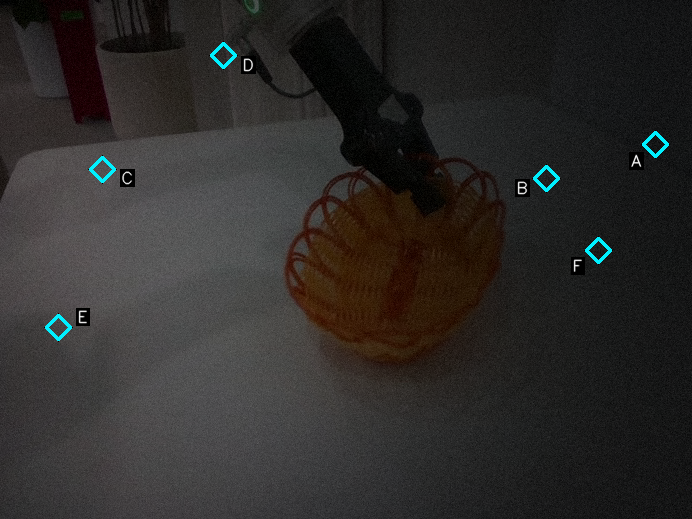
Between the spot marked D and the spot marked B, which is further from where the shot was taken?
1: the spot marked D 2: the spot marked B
1
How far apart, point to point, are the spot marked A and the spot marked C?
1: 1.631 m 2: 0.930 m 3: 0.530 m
3
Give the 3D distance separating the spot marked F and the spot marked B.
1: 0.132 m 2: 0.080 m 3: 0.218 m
1
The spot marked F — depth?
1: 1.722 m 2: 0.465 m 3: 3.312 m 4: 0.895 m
2
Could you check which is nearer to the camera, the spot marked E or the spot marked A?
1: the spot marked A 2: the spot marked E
2
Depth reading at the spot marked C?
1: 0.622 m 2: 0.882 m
1
